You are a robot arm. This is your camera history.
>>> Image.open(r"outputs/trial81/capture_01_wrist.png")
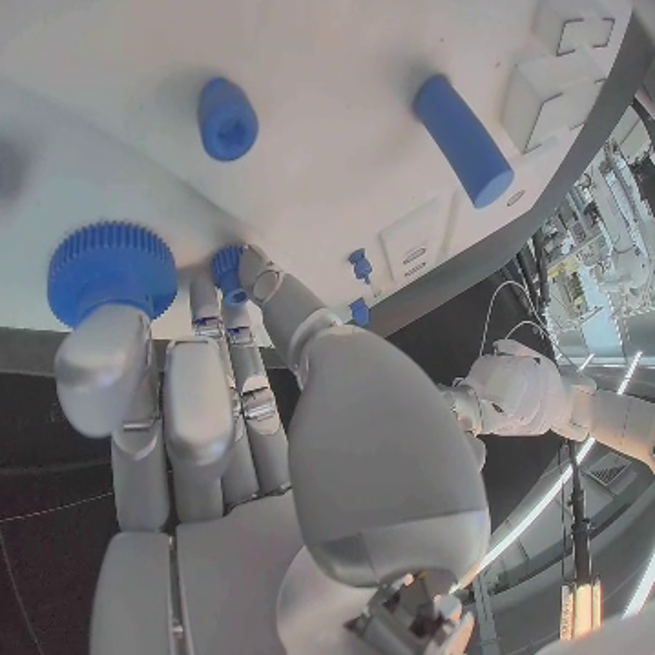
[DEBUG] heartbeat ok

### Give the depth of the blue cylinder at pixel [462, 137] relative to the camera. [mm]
64

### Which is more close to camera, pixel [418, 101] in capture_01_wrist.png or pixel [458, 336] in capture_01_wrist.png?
pixel [418, 101] in capture_01_wrist.png

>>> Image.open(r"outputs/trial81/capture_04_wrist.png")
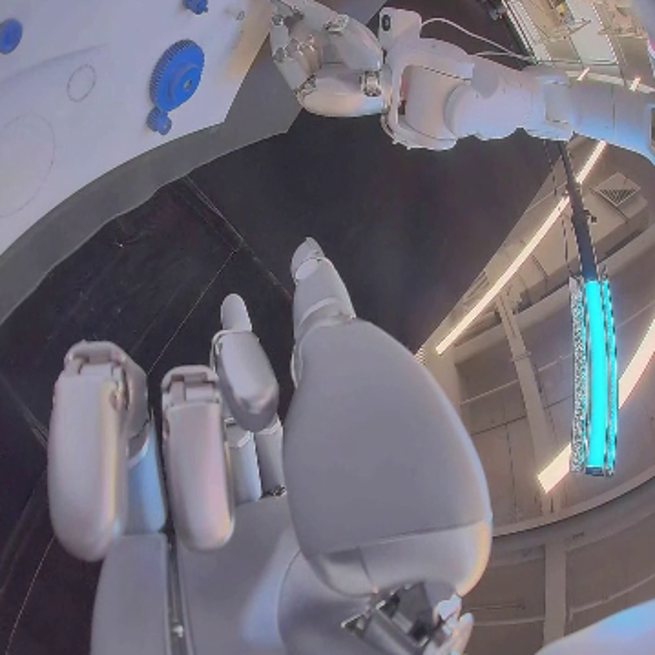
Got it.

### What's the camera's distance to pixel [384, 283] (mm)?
1198

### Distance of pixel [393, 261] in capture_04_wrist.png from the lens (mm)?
1159

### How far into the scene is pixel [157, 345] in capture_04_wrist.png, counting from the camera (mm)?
633

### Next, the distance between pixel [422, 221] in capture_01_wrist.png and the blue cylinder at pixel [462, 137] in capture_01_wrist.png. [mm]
116

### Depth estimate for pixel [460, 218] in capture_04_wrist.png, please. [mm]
1113

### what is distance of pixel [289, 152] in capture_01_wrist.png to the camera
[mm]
76

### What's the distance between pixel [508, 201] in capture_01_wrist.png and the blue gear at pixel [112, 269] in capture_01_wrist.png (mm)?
312

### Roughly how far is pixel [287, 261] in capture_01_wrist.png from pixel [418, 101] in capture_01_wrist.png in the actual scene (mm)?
105

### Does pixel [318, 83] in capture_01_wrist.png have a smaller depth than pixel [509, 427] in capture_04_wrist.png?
yes

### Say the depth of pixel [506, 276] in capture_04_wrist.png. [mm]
2088

